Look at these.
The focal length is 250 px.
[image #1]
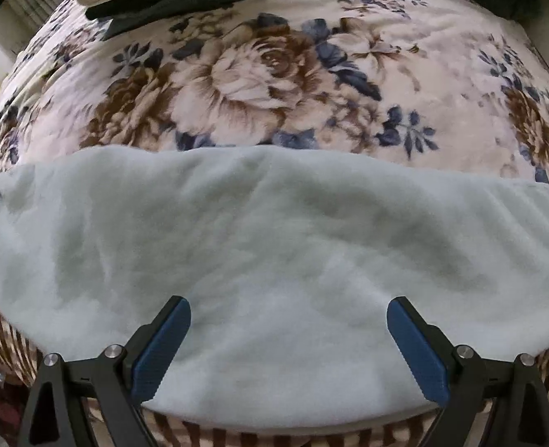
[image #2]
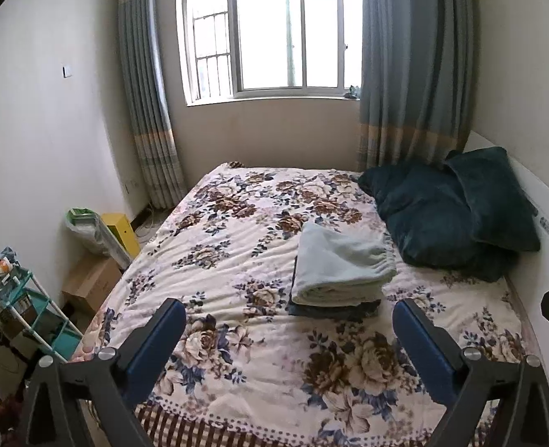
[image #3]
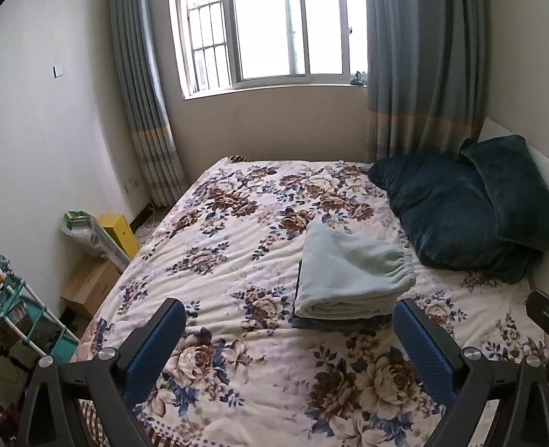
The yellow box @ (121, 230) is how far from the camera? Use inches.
73in
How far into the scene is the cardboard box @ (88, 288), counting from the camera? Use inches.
57in
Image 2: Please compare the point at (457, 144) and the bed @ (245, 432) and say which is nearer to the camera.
the bed @ (245, 432)
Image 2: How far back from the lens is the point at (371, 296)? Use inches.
33in
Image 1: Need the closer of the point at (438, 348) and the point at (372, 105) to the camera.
the point at (438, 348)
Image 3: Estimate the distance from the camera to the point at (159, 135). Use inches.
85in
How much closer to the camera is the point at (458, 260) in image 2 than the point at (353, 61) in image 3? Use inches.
27in
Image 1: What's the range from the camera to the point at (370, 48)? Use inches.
9in
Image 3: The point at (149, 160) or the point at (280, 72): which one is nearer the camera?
the point at (280, 72)
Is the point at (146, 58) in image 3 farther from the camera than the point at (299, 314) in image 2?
yes
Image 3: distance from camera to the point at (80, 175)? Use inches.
67in
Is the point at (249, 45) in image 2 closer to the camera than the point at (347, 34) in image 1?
no
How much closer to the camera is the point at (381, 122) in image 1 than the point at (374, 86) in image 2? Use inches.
55in
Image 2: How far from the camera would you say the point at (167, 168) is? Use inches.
96in
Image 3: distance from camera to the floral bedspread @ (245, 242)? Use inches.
48in
